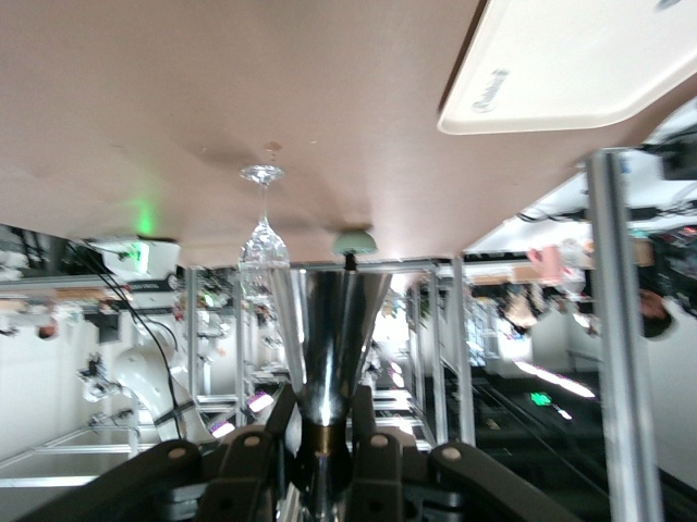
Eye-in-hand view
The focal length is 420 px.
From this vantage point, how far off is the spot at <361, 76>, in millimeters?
396 mm
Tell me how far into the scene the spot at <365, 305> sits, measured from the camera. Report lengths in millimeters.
124 mm
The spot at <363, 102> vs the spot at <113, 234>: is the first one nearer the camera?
yes
